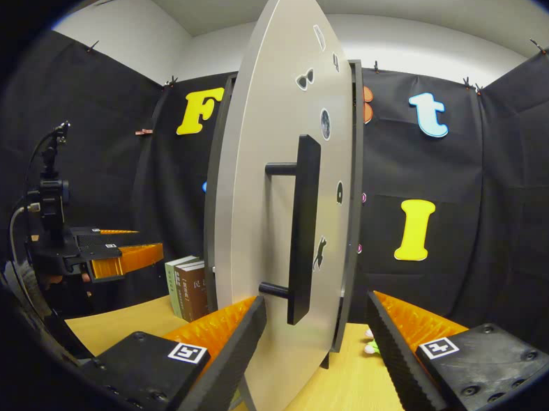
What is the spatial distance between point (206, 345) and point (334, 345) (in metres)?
0.495

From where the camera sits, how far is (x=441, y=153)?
762mm

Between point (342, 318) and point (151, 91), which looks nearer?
point (342, 318)

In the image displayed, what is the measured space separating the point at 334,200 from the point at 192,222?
87.0 centimetres

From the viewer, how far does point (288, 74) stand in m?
0.202

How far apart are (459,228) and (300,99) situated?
0.985 m

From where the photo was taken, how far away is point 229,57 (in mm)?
1130

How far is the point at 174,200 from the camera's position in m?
1.081

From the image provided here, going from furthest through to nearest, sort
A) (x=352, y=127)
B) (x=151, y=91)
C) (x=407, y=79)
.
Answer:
(x=151, y=91)
(x=407, y=79)
(x=352, y=127)

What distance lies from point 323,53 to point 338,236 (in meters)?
0.363

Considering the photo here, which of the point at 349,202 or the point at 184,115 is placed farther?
the point at 184,115

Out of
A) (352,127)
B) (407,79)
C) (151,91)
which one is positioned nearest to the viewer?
(352,127)

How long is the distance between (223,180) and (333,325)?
0.447 m

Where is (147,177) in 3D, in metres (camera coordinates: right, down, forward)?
(-0.725, -0.163, 1.116)

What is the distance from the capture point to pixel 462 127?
711 mm

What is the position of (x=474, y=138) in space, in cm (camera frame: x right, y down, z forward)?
(92.7, -35.6, 69.1)

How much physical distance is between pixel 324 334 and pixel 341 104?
50.4 cm

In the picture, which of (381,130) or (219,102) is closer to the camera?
(381,130)

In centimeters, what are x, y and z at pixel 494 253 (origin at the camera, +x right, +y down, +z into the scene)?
(92.8, 26.0, 59.4)

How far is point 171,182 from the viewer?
3.561 ft

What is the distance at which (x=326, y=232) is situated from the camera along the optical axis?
0.322m

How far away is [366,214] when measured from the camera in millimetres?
888

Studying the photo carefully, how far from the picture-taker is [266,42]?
162 mm
